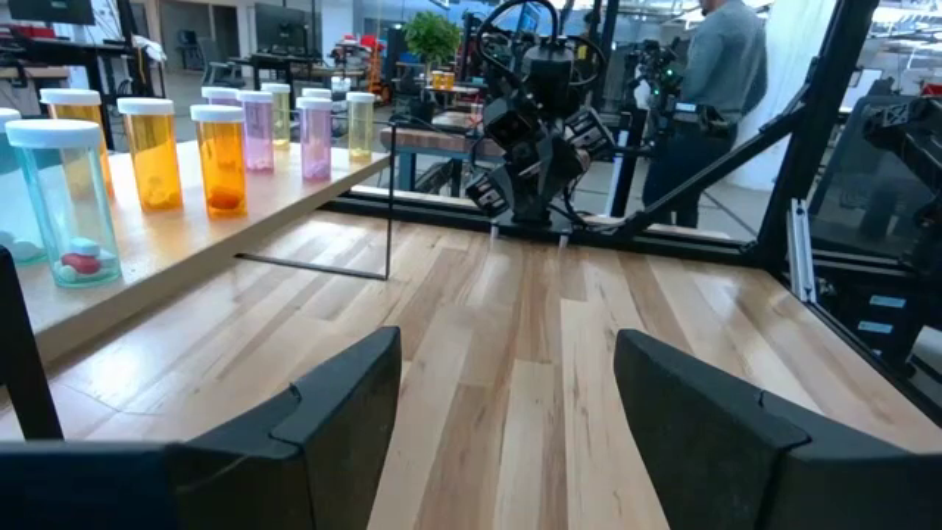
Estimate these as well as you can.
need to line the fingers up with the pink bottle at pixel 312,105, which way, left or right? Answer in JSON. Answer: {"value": "left"}
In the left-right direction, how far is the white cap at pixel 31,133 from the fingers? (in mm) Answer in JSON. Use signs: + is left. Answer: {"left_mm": 165}
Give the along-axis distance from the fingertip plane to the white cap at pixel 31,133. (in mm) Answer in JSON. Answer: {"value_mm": 74}
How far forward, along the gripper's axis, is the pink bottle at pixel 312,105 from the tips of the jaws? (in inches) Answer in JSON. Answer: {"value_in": 11.1}
